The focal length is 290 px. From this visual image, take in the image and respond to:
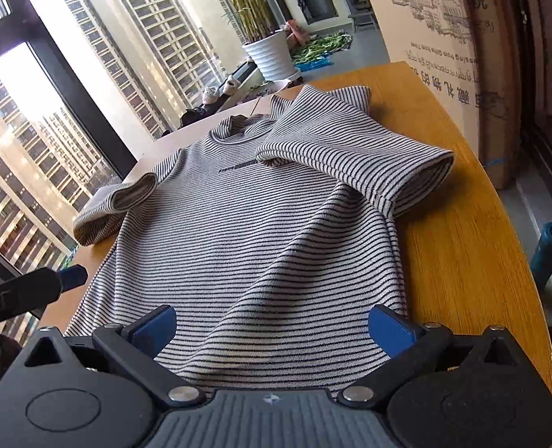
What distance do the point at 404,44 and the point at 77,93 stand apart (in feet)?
3.834

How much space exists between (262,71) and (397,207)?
2067mm

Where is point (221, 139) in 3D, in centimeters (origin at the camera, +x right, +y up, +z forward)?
(-7.5, 11.8, 39.8)

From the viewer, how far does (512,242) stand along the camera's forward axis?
0.480 feet

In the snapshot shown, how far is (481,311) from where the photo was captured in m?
0.130

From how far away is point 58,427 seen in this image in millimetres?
35

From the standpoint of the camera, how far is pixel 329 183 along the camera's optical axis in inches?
9.51

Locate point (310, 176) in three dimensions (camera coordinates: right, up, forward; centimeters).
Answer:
(3.0, 4.3, 26.1)

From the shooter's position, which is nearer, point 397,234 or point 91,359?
point 91,359

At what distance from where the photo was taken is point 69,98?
0.859 metres

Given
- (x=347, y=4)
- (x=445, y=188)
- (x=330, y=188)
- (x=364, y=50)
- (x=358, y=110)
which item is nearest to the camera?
(x=445, y=188)

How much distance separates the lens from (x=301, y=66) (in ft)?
7.233

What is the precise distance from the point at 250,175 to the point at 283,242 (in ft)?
0.378

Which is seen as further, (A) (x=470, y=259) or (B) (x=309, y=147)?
(B) (x=309, y=147)

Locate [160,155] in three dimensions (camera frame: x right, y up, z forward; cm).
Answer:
(-21.7, 13.2, 52.0)

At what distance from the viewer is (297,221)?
229 mm

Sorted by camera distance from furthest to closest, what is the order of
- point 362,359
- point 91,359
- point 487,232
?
point 487,232, point 362,359, point 91,359

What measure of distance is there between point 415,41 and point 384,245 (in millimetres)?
796

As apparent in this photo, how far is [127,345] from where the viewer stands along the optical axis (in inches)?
2.92

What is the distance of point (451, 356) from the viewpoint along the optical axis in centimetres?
7.4

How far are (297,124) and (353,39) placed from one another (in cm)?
289.7

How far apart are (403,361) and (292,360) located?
3.79 inches

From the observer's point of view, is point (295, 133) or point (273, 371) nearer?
point (273, 371)
